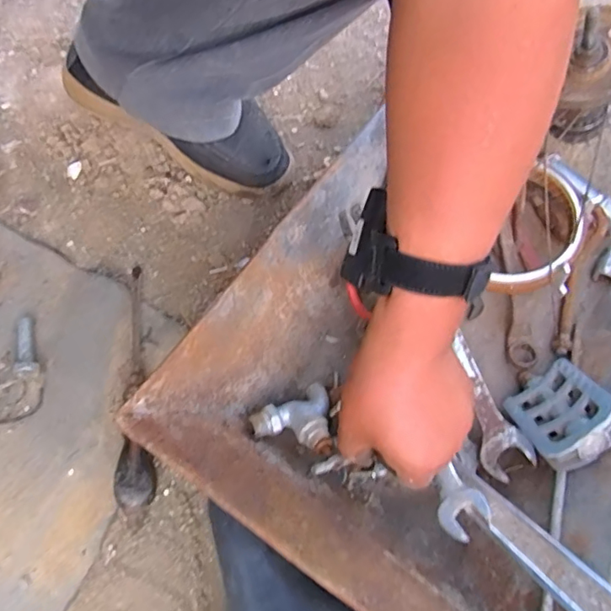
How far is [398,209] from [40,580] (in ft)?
1.309

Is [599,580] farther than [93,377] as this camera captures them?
No

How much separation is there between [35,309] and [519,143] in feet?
1.498

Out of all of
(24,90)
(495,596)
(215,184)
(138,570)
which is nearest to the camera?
(495,596)

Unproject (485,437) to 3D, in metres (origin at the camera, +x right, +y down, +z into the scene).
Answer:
(0.151, 0.112, 0.449)

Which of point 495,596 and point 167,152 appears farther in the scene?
point 167,152

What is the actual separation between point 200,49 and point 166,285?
22.0cm

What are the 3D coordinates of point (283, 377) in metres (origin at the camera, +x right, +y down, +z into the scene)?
(-0.020, 0.066, 0.495)

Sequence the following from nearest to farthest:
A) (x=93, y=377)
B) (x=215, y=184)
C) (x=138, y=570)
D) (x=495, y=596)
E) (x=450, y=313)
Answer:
(x=450, y=313)
(x=495, y=596)
(x=138, y=570)
(x=93, y=377)
(x=215, y=184)

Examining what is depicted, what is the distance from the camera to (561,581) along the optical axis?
336mm

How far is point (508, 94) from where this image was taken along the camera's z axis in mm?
251

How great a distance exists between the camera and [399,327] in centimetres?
31.4

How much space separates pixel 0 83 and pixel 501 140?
632 millimetres

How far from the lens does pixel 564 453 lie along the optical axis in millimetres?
403

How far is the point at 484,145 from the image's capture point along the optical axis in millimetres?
265

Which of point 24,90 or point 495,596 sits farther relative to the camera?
point 24,90

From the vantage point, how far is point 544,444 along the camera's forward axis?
0.417 meters

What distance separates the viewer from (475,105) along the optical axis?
0.254 meters

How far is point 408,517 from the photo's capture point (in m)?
0.449

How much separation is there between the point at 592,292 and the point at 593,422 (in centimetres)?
18.9

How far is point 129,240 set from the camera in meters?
0.566

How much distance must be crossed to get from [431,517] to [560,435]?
0.415ft

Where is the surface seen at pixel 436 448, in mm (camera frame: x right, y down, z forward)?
(85, 92, 343)
